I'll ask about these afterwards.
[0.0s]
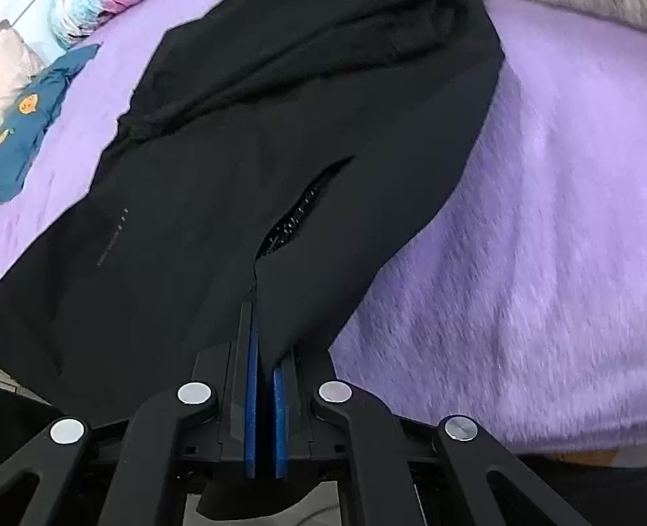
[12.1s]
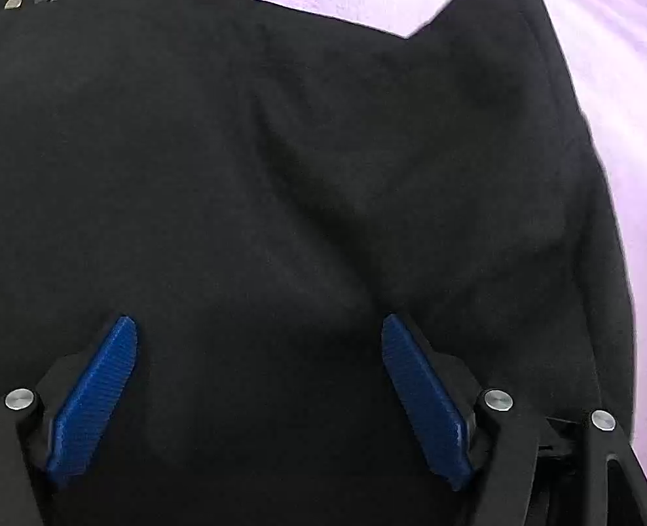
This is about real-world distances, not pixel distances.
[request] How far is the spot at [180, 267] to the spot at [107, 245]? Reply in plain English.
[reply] Straight-line distance, the spot at [180, 267] to the spot at [107, 245]: 1.0 inches.
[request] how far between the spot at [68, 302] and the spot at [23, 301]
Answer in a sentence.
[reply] The distance of the spot at [68, 302] from the spot at [23, 301] is about 0.7 inches.
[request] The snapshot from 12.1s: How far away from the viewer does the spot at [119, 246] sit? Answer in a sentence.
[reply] The range from the camera to the spot at [119, 246] is 4.7 inches.
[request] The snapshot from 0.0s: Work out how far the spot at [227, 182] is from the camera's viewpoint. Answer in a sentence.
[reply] The spot at [227, 182] has a depth from the camera of 14.9 inches.
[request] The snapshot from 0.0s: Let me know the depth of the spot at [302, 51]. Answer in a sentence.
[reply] The picture puts the spot at [302, 51] at a depth of 14.3 inches.
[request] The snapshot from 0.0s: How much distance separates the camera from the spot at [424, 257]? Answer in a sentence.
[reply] Relative to the camera, the spot at [424, 257] sits at a depth of 10.3 inches.
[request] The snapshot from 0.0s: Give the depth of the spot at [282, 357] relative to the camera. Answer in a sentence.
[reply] From the lens, the spot at [282, 357] is about 3.8 inches away.
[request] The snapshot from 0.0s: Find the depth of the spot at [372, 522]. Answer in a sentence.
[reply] The picture puts the spot at [372, 522] at a depth of 2.0 inches.
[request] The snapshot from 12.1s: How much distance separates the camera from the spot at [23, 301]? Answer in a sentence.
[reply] From the lens, the spot at [23, 301] is about 4.2 inches away.
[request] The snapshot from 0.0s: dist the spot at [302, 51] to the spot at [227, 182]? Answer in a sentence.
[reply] The direct distance between the spot at [302, 51] and the spot at [227, 182] works out to 6.0 inches.
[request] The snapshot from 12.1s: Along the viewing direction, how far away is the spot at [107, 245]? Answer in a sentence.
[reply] The camera depth at the spot at [107, 245] is 4.7 inches.
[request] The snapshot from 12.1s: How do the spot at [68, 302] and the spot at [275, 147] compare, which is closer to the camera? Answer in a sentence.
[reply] Of the two, the spot at [68, 302] and the spot at [275, 147], the one nearest the camera is the spot at [68, 302].
